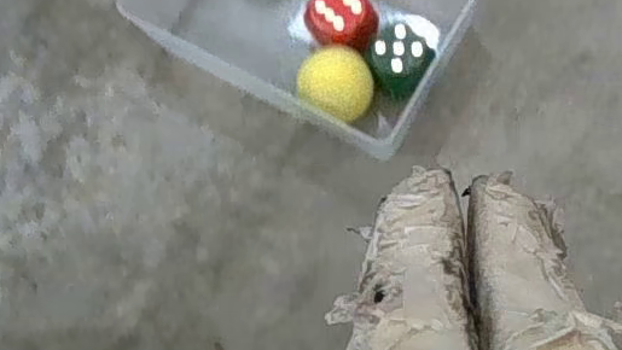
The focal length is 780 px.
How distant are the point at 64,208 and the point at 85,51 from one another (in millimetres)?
152

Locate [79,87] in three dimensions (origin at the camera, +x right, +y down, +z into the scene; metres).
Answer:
(-0.212, -0.079, 0.753)

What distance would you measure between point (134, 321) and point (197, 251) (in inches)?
3.14

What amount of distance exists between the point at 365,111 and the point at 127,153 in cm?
22.2

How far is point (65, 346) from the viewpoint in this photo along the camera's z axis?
0.679 meters

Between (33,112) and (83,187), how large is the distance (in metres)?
0.091

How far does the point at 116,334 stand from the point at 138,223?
0.099m

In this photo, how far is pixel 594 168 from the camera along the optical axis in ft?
2.130

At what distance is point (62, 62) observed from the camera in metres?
0.765

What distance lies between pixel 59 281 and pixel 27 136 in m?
0.142

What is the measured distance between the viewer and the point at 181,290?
26.69 inches

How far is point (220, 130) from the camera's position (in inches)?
28.26

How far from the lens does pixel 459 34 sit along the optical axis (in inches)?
25.90

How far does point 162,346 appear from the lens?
66.5 centimetres

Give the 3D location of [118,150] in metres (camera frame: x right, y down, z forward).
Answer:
(-0.171, -0.020, 0.728)

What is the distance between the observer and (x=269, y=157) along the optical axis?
2.303 ft

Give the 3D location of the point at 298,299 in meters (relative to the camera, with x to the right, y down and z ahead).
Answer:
(-0.009, 0.107, 0.658)

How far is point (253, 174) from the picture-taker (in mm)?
700
